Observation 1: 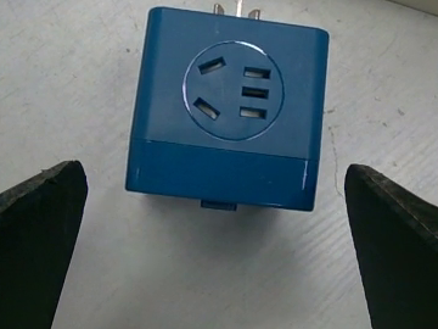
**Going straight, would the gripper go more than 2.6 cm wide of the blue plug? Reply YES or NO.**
NO

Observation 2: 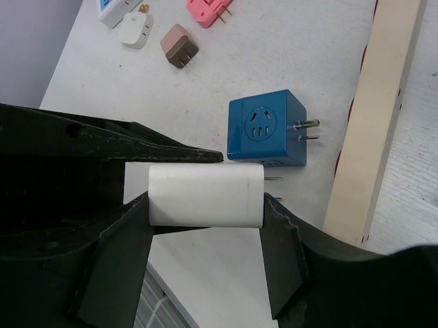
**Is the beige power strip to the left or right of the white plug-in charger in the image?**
Right

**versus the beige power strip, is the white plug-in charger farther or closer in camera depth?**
Farther

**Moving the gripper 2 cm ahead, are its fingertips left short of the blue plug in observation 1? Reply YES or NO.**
NO

